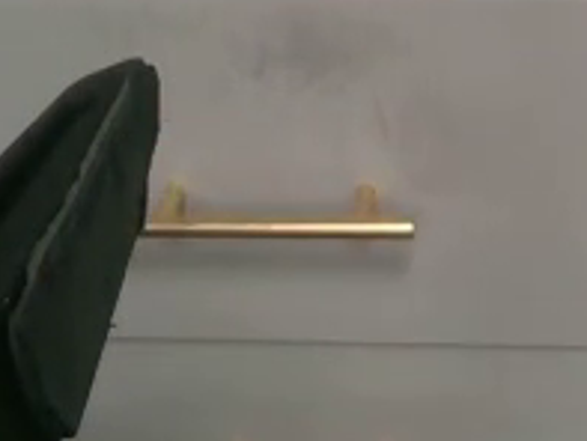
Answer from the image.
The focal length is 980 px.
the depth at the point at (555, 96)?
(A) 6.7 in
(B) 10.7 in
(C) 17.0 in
C

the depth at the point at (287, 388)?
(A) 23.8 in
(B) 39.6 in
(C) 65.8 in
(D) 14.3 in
A

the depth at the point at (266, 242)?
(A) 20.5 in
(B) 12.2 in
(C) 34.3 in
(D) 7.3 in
A

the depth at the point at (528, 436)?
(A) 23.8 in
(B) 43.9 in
A

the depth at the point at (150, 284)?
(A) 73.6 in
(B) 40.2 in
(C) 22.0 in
C

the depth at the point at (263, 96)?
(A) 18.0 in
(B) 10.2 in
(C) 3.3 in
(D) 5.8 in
A

